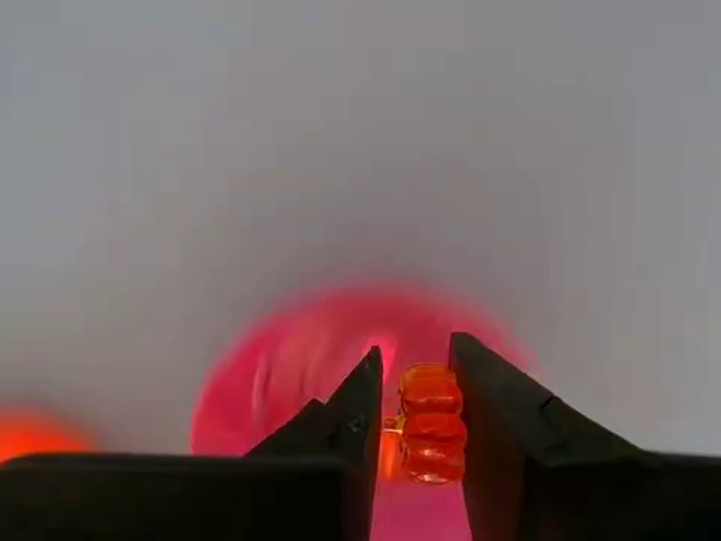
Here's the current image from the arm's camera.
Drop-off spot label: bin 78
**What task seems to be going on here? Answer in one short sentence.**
A gripper seems to be moving a small, shiny orange-red object over a pink, round container.

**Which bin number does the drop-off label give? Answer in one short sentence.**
The label gives bin 78.

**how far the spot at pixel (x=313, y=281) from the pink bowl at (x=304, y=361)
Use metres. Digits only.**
0.033

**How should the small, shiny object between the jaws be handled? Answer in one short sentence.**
Hold it gently but securely so that it isn't crushed or dropped.

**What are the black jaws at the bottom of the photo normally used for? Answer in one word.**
Gripping

